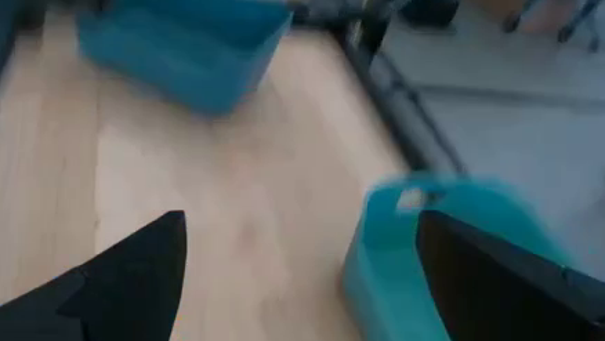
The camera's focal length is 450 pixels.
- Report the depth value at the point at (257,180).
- 0.385 meters
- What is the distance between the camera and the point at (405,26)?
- 2.774 meters
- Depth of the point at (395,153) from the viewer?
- 0.469 meters
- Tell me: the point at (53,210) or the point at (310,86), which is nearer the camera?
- the point at (53,210)
